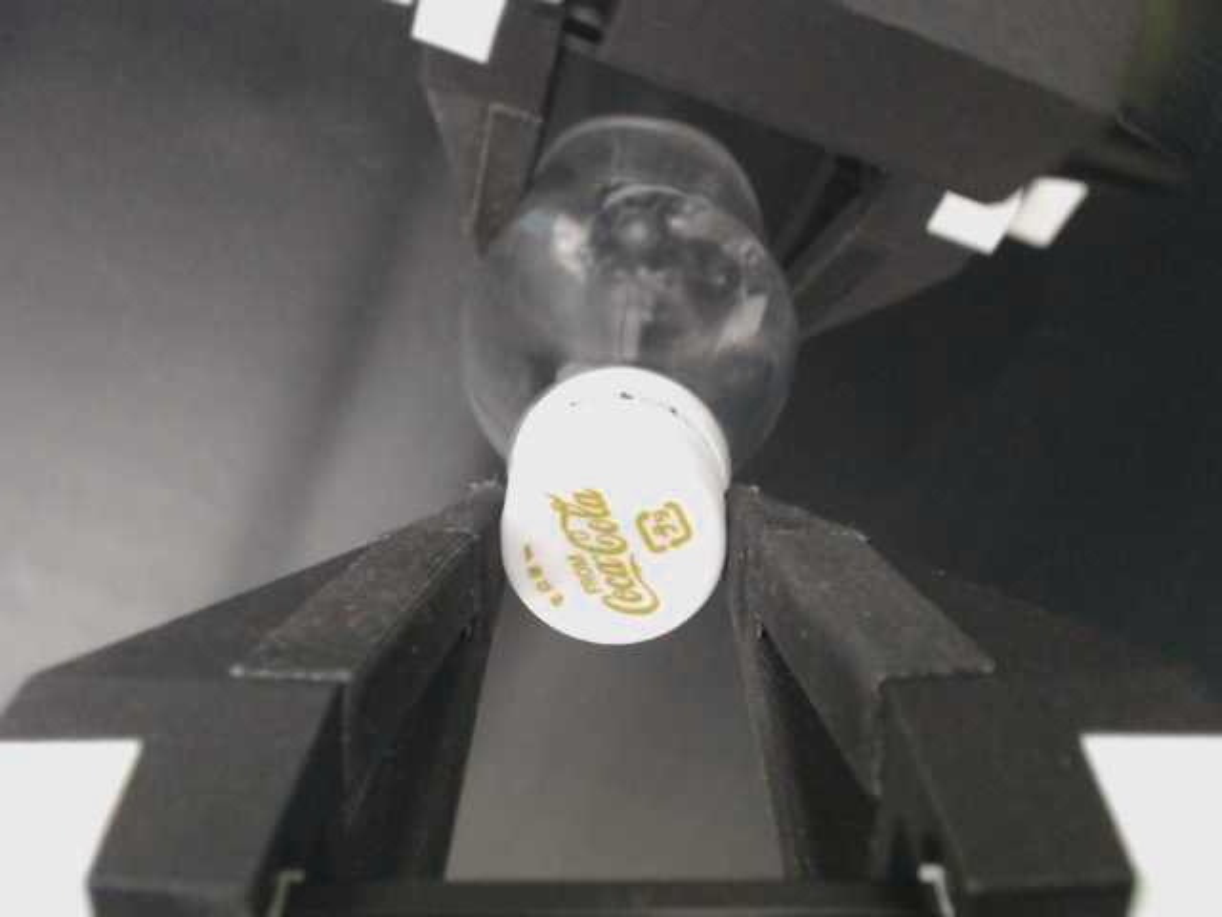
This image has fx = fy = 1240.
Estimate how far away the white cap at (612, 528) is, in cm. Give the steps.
Physical size: about 3.6 cm
Edges: (607, 642), (621, 367)
Size in pixels = sqrt((621 - 607)^2 + (642 - 367)^2) = 275 px
Distance = focal length * physical size / size in pixels = 1240 * 3.6 / 275 = 16.2 cm
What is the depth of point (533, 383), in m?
0.204
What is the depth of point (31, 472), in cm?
37.7
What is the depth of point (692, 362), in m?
0.200
